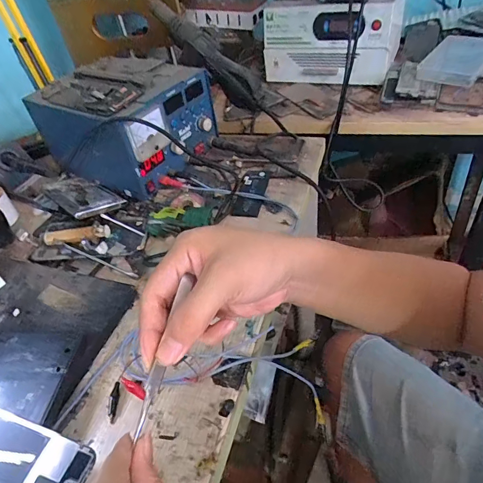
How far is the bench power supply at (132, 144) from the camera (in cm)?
61.2
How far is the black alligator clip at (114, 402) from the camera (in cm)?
36.4
